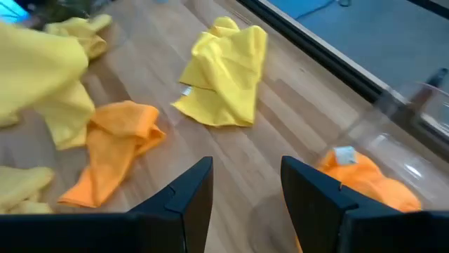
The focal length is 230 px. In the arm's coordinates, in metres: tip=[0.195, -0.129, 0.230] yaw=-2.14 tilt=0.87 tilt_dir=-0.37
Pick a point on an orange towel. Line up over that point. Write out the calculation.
Orange towel: at (360, 176)
Spot straight below the gripper: (274, 219)
Error right in the image ~ 0.099 m
Error up in the image ~ 0.034 m
Image right, in the arm's axes = (cos(yaw), sin(yaw)) = (cos(-2.14), sin(-2.14)) = (-0.539, -0.842)
Image up, in the arm's axes = (-sin(yaw), cos(yaw)) = (0.842, -0.539)
Move = error right * image right + error up * image up = 0.099 * (-0.539, -0.842) + 0.034 * (0.842, -0.539) = (-0.025, -0.102) m
Goal = tip + move = (0.195, -0.129) + (-0.025, -0.102) = (0.170, -0.231) m
Length of the move = sqrt((-0.025)**2 + (-0.102)**2) = 0.105 m
Lined up to begin with (within 0.02 m)? 0.105 >= 0.02, so no
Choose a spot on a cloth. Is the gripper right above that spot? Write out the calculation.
Cloth: at (222, 74)
Spot straight below the gripper: (274, 219)
Error right in the image ~ -0.070 m
Error up in the image ~ 0.238 m
Image right, in the arm's axes = (cos(yaw), sin(yaw)) = (cos(-2.14), sin(-2.14)) = (-0.539, -0.842)
Image up, in the arm's axes = (-sin(yaw), cos(yaw)) = (0.842, -0.539)
Move = error right * image right + error up * image up = -0.070 * (-0.539, -0.842) + 0.238 * (0.842, -0.539) = (0.238, -0.069) m
Goal = tip + move = (0.195, -0.129) + (0.238, -0.069) = (0.433, -0.198) m
Length of the move = sqrt(0.238**2 + (-0.069)**2) = 0.248 m
Lined up (within 0.02 m)? 0.248 >= 0.02, so no
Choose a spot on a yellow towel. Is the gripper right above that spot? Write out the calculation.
Yellow towel: at (43, 59)
Spot straight below the gripper: (274, 219)
Error right in the image ~ -0.270 m
Error up in the image ~ 0.177 m
Image right, in the arm's axes = (cos(yaw), sin(yaw)) = (cos(-2.14), sin(-2.14)) = (-0.539, -0.842)
Image up, in the arm's axes = (-sin(yaw), cos(yaw)) = (0.842, -0.539)
Move = error right * image right + error up * image up = -0.270 * (-0.539, -0.842) + 0.177 * (0.842, -0.539) = (0.295, 0.132) m
Goal = tip + move = (0.195, -0.129) + (0.295, 0.132) = (0.490, 0.003) m
Length of the move = sqrt(0.295**2 + 0.132**2) = 0.323 m
Lined up (within 0.02 m)? 0.323 >= 0.02, so no
